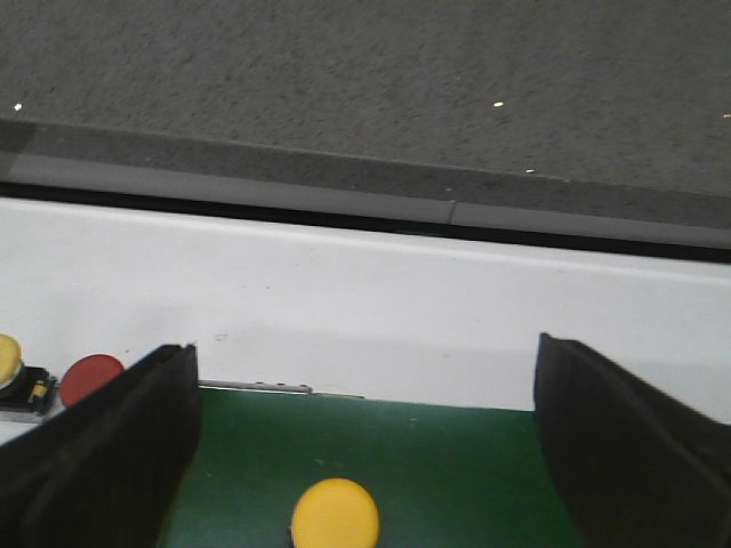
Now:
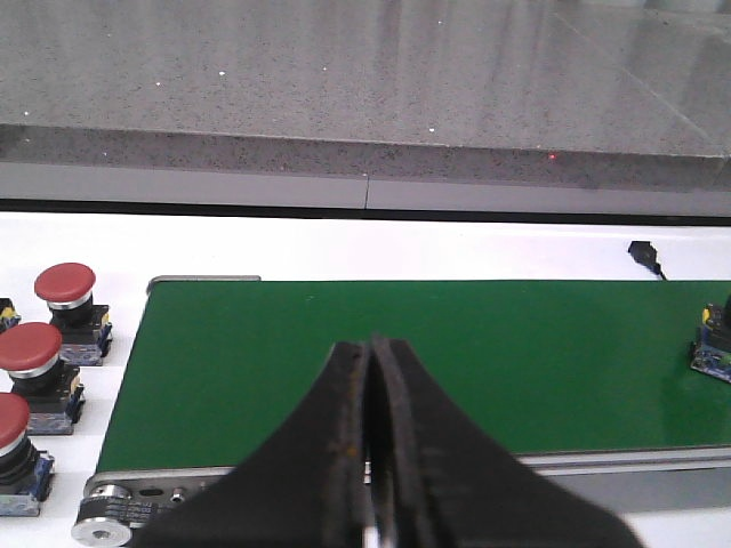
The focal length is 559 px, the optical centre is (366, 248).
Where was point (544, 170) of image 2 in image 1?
[687, 214]
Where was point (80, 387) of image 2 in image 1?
hidden
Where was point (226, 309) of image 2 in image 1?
[273, 439]
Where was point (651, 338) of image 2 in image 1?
out of view
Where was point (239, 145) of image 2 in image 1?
[304, 162]
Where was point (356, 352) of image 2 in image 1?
on the gripper
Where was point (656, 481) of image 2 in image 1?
out of view
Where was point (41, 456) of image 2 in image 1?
out of view
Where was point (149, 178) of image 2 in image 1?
[200, 182]
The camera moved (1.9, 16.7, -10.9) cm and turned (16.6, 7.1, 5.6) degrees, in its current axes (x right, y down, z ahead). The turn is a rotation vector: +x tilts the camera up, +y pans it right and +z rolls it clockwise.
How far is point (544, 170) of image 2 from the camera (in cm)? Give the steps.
Match in image 1: (687, 214)
Lens distortion: small
With the camera's turn undone = (687, 214) rotated by (-16.6, -7.1, -5.6) degrees = (608, 348)
Disparity in y = 348 - 170 = 178 px
Pixels from centre = 348 - 248 = 100 px
Depth = (focal length * move down - pixels from centre * move ahead) / disparity = (559 * 16.7 - 100 * (-10.9)) / 178 = (9335.3 - (-1090)) / 178 = 10425.3 / 178 = 58.6 cm
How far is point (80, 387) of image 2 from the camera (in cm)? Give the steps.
Match in image 1: hidden, so can't triangulate
Estimated depth ≈ 38.6 cm
